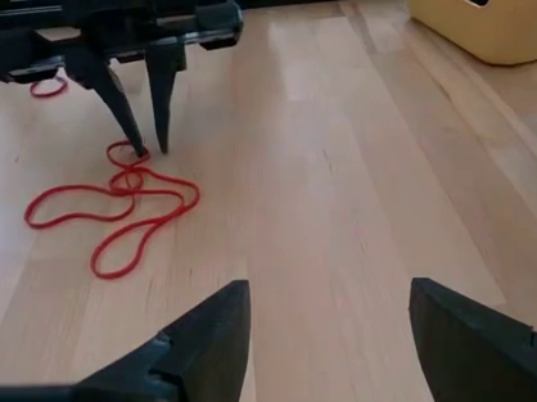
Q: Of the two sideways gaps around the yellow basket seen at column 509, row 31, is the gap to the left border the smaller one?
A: No
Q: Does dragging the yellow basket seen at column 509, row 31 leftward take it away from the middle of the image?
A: No
